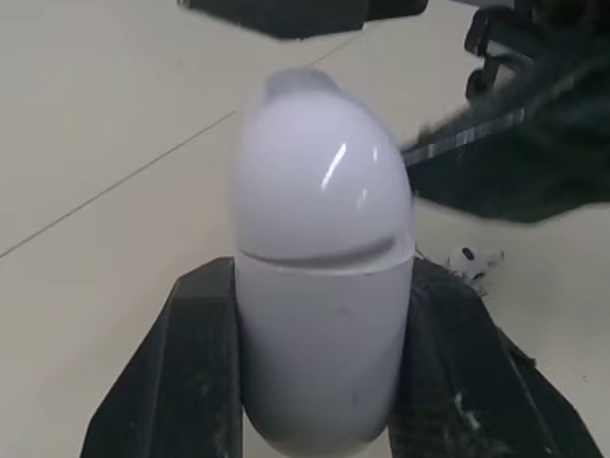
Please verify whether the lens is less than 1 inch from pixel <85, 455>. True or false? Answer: False
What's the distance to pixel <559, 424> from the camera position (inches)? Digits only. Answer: 2.5
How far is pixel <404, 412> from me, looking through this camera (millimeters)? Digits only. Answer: 76
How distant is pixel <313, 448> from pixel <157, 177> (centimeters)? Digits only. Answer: 27.8
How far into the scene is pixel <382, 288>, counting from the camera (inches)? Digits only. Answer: 2.8
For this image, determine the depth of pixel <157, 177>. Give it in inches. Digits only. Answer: 13.3
